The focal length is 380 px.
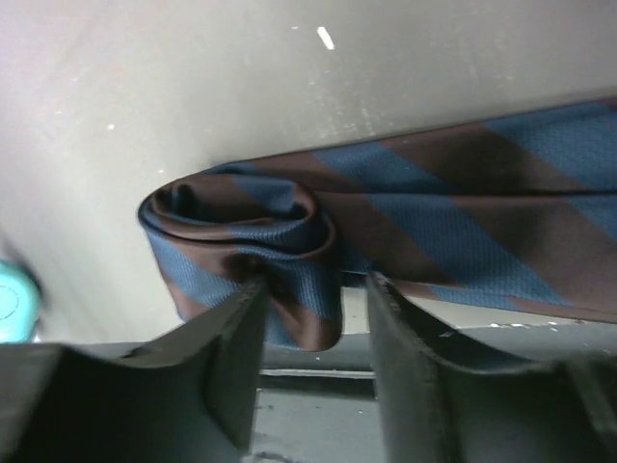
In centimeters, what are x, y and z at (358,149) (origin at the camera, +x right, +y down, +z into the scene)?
(1.6, -2.9, 13.2)

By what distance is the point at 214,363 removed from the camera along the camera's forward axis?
77 mm

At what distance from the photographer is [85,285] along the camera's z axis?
32.5 cm

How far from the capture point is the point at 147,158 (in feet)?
0.666

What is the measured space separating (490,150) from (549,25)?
0.034 metres

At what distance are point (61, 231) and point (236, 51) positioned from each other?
9.64 inches

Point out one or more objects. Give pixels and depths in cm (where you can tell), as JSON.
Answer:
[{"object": "loose coil", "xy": [241, 227], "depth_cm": 13.2}, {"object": "blue-and-brown striped tie", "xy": [453, 212]}]

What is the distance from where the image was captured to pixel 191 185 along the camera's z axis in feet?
0.530

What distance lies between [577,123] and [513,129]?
0.049ft

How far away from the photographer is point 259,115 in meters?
0.153

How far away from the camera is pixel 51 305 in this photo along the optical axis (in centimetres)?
39.6

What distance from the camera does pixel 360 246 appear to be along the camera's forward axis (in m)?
0.142

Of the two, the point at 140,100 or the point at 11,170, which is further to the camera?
the point at 11,170

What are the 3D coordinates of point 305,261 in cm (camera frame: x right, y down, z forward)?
(-0.3, 1.0, 13.0)

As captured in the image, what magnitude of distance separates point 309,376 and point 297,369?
0.033ft

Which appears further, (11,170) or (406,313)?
(11,170)

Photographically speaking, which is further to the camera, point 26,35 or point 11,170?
point 11,170

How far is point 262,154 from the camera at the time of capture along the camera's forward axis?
16.1 centimetres
